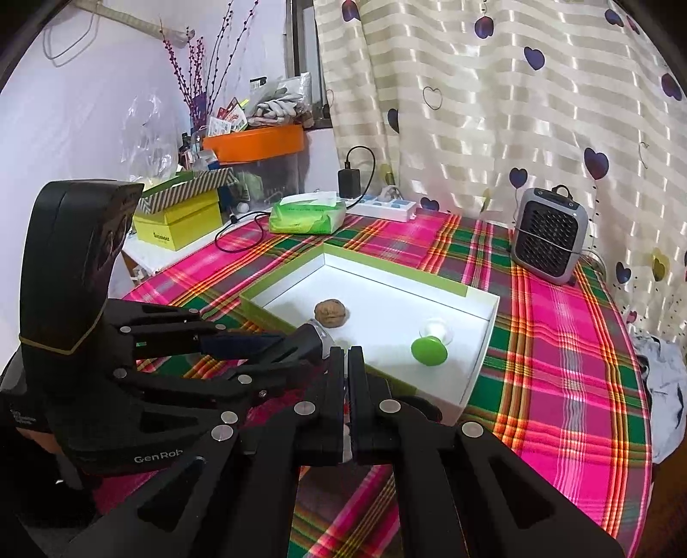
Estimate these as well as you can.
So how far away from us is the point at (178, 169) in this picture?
I'd say 58.5 cm.

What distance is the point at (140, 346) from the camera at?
12.0 cm or so.

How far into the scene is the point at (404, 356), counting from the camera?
Maybe 23.7 cm.

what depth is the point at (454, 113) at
41.7 cm.

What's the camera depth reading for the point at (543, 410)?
I'd estimate 16.3 cm.

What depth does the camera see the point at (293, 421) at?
It's 7.1 cm away.

